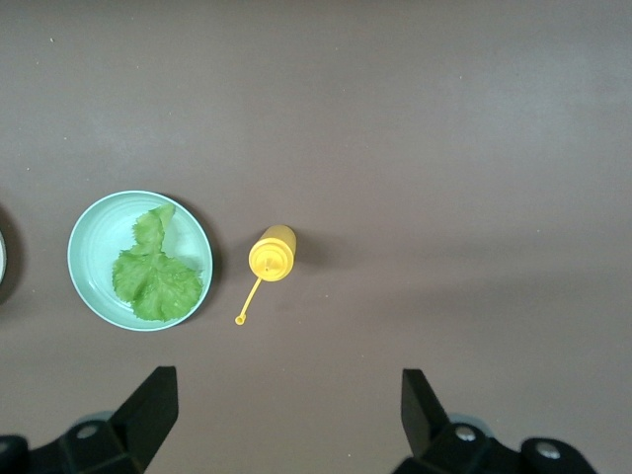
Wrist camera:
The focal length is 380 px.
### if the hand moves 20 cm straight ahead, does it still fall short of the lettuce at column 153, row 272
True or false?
true

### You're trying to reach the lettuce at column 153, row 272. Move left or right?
left

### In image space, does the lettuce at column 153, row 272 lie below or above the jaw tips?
above

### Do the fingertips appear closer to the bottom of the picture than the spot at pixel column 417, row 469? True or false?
false

